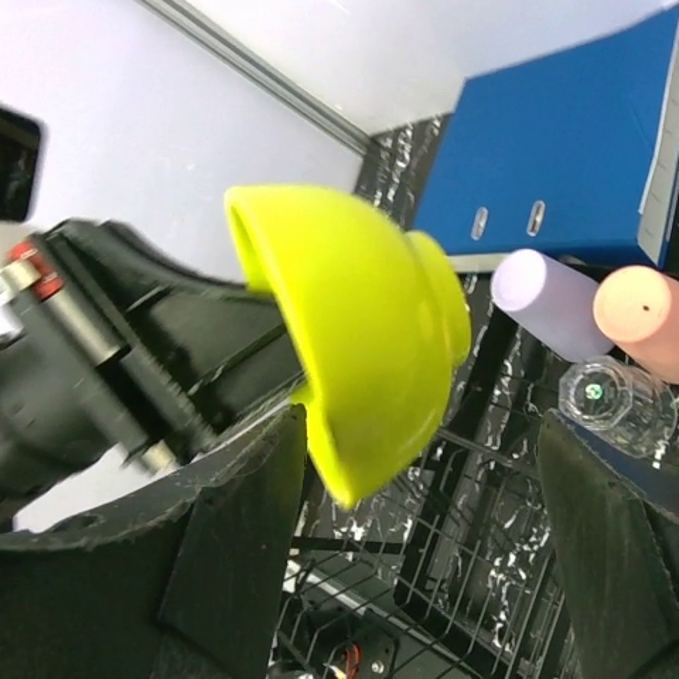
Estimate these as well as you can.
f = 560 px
Relative to the salmon-pink cup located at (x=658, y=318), is the camera's pointing error a leftward one? Answer in JSON.
Answer:
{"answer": "yes"}
To keep the salmon-pink cup in view, which half of the photo should you cover, the left or right? Answer in JSON.
Answer:
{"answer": "left"}
